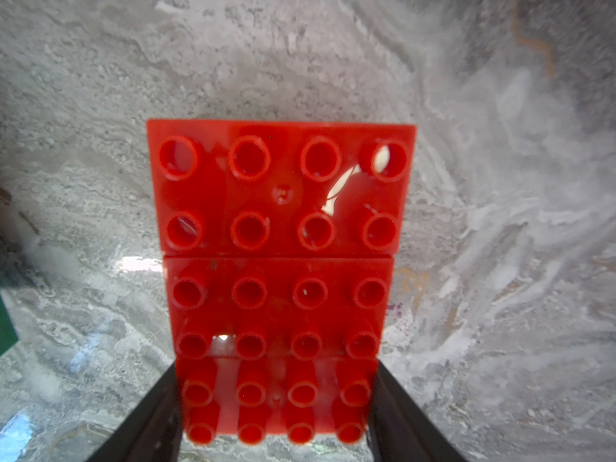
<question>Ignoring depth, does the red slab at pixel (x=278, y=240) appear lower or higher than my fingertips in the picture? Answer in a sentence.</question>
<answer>In the picture, the red slab at pixel (x=278, y=240) appears higher than the fingertips.</answer>
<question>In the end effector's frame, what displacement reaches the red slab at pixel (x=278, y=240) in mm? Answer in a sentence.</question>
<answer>The move is 1 mm right, 55 mm up and 5 mm back.</answer>
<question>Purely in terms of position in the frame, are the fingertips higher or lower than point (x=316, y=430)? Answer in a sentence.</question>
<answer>In the frame, the fingertips appear higher than point (x=316, y=430).</answer>
